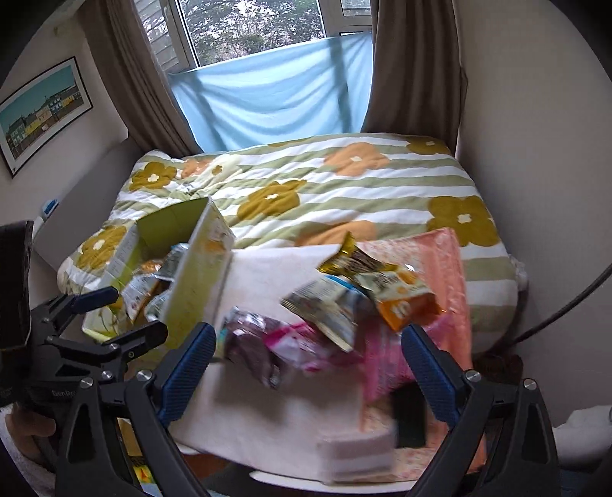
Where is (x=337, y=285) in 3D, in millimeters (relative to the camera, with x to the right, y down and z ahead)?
(41, 31, 303)

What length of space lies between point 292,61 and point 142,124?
1.08 metres

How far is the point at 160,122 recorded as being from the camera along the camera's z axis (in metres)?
1.15

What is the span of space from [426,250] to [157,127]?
1.72m

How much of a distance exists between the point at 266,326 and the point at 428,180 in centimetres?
82.6

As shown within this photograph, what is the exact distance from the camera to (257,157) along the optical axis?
113.0 centimetres

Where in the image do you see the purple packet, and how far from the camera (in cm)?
(252,344), 28.3 cm

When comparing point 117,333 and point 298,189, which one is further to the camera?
point 298,189

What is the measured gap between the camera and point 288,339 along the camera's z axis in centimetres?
30.2

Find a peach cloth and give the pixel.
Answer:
[448,268]

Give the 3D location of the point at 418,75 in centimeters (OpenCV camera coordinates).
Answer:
(58.4, -96.7, 82.8)

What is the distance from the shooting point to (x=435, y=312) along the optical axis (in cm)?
30.4

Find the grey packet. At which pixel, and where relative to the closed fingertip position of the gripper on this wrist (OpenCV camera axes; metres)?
(329,310), offset (0.027, 0.024, 0.152)

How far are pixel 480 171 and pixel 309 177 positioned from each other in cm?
83.8

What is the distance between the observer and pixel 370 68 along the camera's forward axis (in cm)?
100.1

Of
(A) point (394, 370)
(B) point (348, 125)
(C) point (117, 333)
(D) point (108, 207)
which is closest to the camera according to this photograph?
(A) point (394, 370)

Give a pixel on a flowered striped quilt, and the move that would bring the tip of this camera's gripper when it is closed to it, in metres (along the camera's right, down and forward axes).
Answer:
(325, 191), offset (0.073, -0.298, 0.733)

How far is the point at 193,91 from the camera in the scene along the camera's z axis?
1.15 metres

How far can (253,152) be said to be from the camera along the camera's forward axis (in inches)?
45.50

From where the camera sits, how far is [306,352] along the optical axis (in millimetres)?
285
